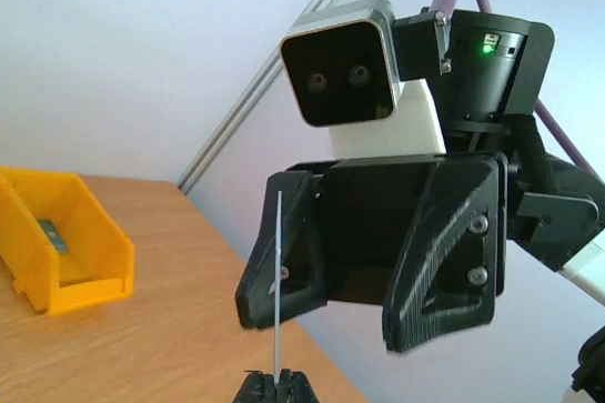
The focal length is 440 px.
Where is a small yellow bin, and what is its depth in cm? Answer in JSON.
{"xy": [69, 255], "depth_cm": 56.8}
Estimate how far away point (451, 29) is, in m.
0.215
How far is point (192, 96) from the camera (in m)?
0.797
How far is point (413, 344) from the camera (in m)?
0.131
